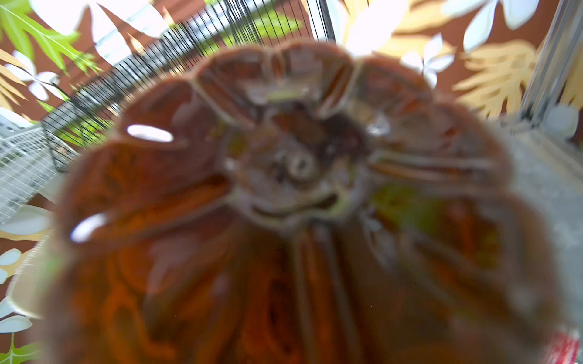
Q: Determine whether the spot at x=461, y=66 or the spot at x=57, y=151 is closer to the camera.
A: spot at x=461, y=66
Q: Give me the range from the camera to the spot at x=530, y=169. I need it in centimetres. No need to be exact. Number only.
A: 36
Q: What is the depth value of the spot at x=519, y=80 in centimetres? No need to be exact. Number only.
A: 42
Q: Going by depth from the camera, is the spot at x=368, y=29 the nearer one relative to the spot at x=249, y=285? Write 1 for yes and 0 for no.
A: 0
